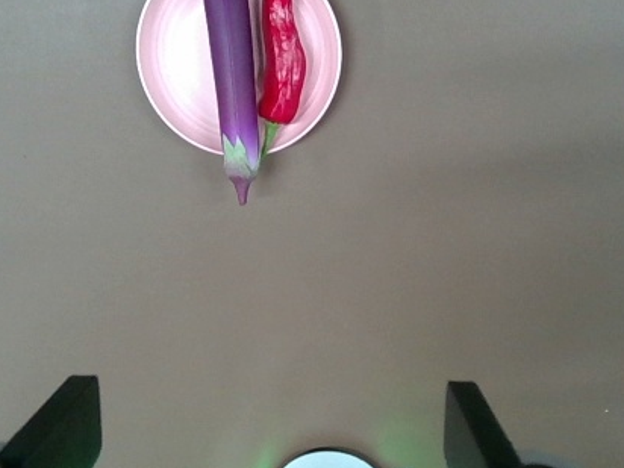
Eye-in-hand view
Give the depth of the surface at x=474, y=155 relative to the camera. (Unit: cm) Answer in JSON.

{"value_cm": 60.5}

Estimate, in the real 3D scene, the distance from the surface at x=600, y=153 to the surface at x=223, y=199. (Unit: cm) Answer in JSON.

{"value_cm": 39.7}

i need the depth for the surface at x=408, y=277
(Unit: cm) Answer in JSON.

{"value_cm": 65.8}

In this picture, how far from the camera is the surface at x=52, y=315, in cm? Answer in JSON.

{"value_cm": 69.1}

Roughly how far is the surface at x=52, y=315 from the surface at x=47, y=24 in the actual scene, in cm? Answer in JSON.

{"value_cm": 33.0}

Give me the range from the camera to the surface at x=223, y=199. (Unit: cm) Answer in JSON.

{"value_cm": 63.1}

How far away from the viewer does the surface at x=600, y=153 sit, in cm? Answer in JSON.

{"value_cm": 59.9}

what depth is the surface at x=47, y=24 at
(Unit: cm) Answer in JSON.

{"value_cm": 57.0}

